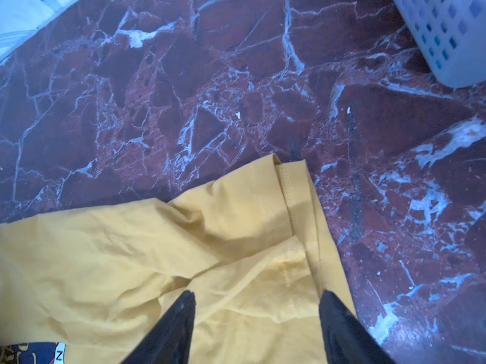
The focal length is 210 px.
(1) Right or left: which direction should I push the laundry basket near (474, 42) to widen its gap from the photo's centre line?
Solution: Right.
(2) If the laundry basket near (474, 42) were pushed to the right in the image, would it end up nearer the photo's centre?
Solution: No.
